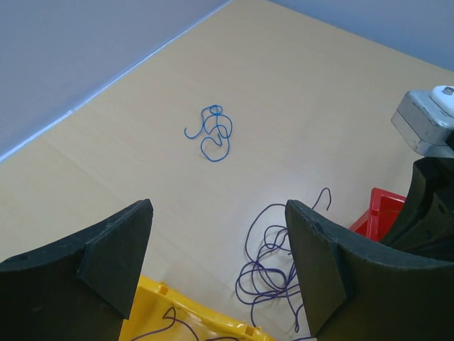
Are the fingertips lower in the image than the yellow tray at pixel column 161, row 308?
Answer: no
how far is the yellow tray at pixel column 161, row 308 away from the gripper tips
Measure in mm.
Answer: about 233 mm
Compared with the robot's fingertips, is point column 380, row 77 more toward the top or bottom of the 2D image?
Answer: top
